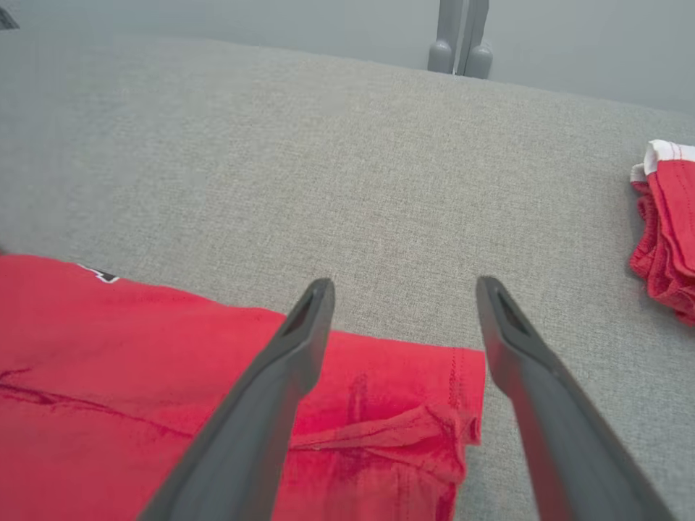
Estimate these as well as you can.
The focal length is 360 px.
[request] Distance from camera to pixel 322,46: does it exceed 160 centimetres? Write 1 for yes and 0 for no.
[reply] 0
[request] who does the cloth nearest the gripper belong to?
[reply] can't tell from the photo
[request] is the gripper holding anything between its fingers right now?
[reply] no, they're open and empty
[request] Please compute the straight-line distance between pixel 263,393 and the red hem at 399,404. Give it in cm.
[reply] ~12.2 centimetres
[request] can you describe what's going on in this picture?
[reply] two dark gripper fingers are open above a red piece of fabric lying on a grey textured surface. another bundle of red fabric with a white band sits at the right edge. behind the surface there's a plain light grey backdrop with some grey metal-looking parts at the top.
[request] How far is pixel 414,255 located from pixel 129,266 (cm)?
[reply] ~18.9 centimetres
